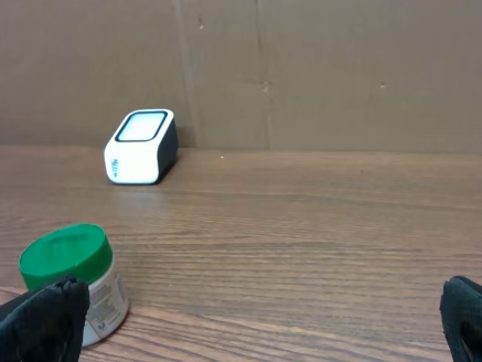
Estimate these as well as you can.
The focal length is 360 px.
Splitting the image down the middle and listing items per half, on which half's list, right or left, does the white barcode scanner not appear?
a) right b) left
a)
If this photo were printed on thin paper, held up to a light and viewed from the back, on which side would the white barcode scanner be: left or right?
a) left b) right
b)
Counting pixel rows from the top of the image, which of the green-lidded jar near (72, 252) or the white barcode scanner has the lower row index?
a) the green-lidded jar b) the white barcode scanner
b)
Consider two claims. First: the green-lidded jar is farther from the lens than the white barcode scanner. Second: the white barcode scanner is farther from the lens than the green-lidded jar. Which one is correct, the second claim or the first claim?
a) the second claim b) the first claim
a)
If this photo were cut into a left photo and a right photo, which one, left or right, would the green-lidded jar mostly fit into?
a) right b) left
b)
Because of the green-lidded jar, which side of the frame is the risky lane, right or left?
a) left b) right
a)
